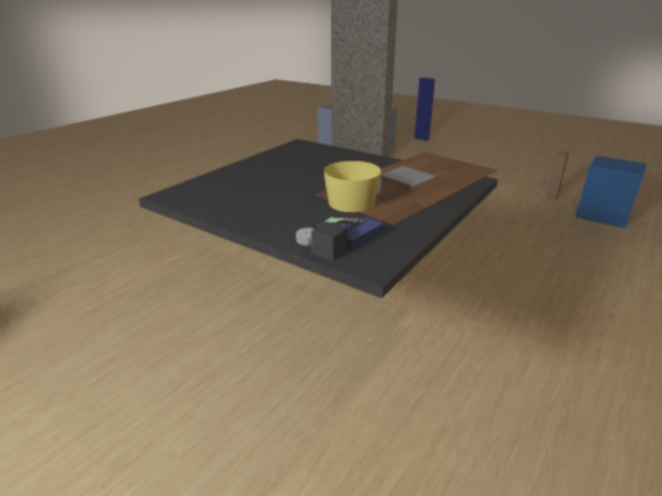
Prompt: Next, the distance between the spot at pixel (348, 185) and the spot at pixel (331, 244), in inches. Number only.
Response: 9.5

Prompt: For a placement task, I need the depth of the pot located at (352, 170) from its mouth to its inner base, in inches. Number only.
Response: 3.5

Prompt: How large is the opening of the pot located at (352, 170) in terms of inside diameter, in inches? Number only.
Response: 5.8

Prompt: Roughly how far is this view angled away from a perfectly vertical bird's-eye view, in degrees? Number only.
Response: 61

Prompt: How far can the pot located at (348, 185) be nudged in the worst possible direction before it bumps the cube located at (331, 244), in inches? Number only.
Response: 6.5

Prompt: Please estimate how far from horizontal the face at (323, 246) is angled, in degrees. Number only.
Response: 90

